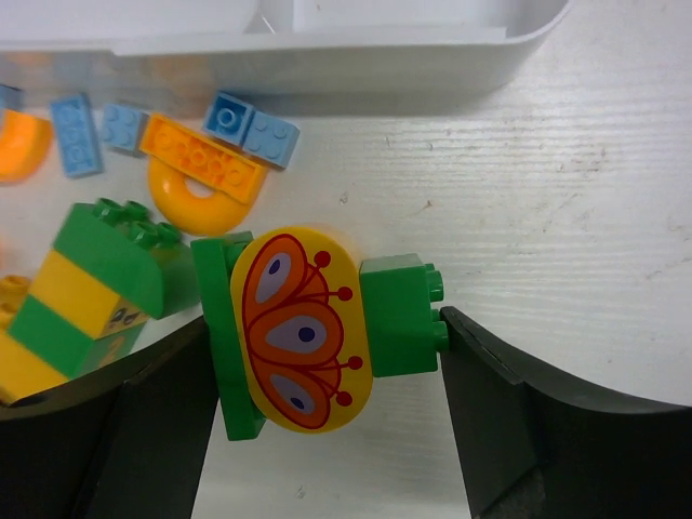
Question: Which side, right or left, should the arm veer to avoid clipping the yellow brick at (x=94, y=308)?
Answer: right

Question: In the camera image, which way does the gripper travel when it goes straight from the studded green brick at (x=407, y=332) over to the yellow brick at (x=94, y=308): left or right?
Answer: left

